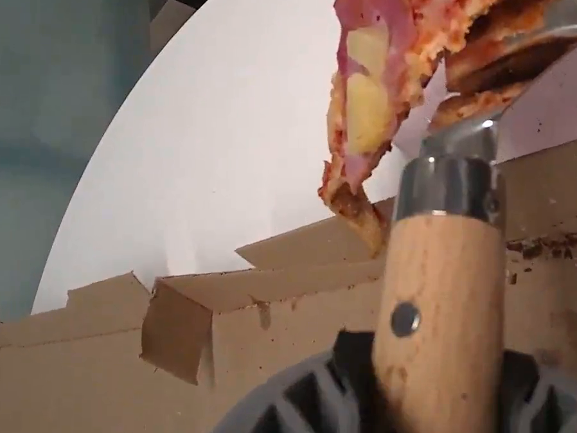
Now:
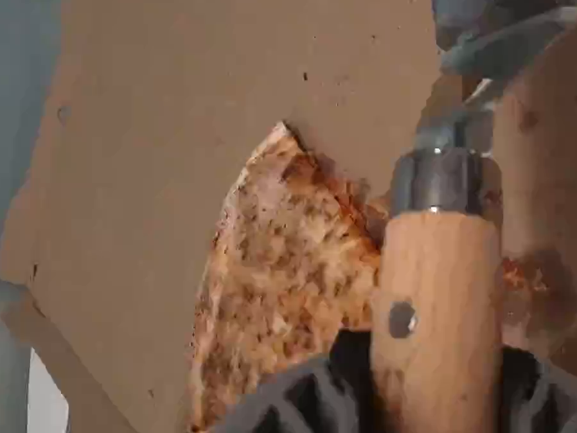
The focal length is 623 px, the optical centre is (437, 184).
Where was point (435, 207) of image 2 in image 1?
moved
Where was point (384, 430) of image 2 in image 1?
on the gripper
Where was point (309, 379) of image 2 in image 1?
on the gripper
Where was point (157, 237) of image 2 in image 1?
out of view
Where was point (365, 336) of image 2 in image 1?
on the gripper
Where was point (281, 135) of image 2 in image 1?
out of view
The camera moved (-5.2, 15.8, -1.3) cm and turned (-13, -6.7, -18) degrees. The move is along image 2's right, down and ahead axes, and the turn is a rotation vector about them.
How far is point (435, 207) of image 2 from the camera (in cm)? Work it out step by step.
Match in image 1: it moved, so can't triangulate
Depth by eye: about 11.9 cm
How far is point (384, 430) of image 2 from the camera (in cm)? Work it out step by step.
Match in image 1: it moves with the camera, so can't triangulate
Depth by eye: about 10.4 cm
